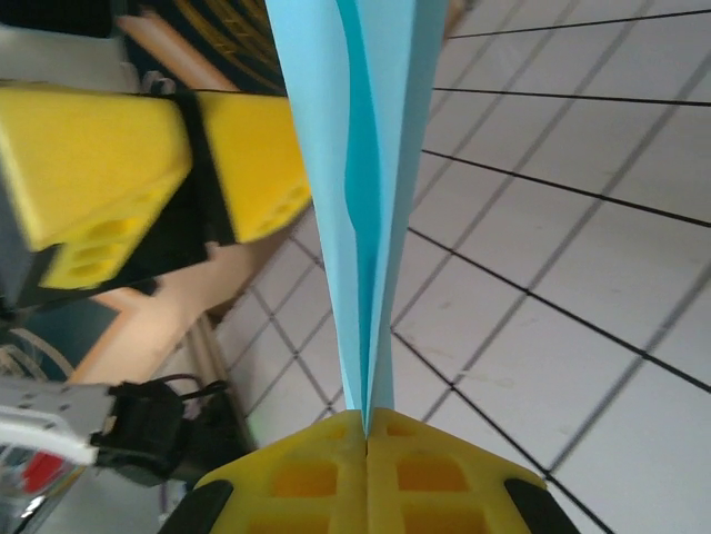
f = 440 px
| point (x=543, y=29) or point (x=92, y=292) in front | Point (x=92, y=292) |
| real distance point (x=138, y=395) to point (x=92, y=292) | 36 cm |
| point (x=109, y=198) z-depth | 9 cm |
